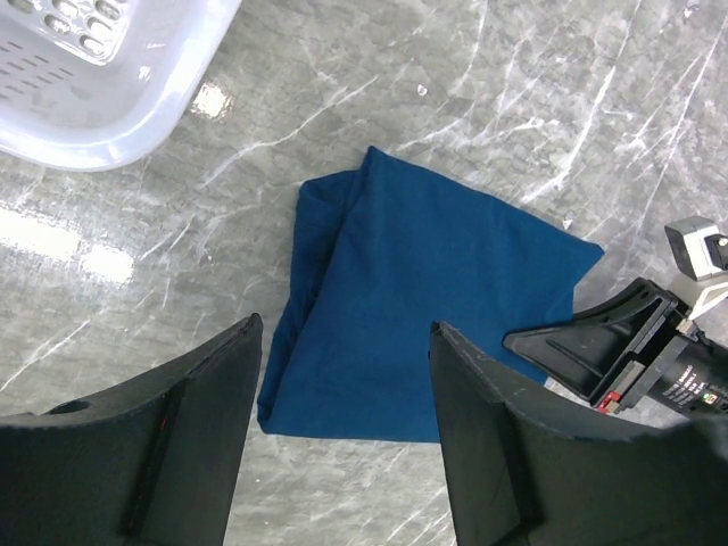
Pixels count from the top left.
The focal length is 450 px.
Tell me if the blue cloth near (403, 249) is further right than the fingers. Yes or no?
Yes.
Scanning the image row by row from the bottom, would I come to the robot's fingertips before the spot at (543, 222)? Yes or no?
Yes.
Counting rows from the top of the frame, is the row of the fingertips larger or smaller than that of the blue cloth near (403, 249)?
Larger.
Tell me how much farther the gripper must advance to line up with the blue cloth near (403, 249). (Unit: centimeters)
13.9 cm.
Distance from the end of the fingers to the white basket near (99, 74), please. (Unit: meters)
0.196 m.
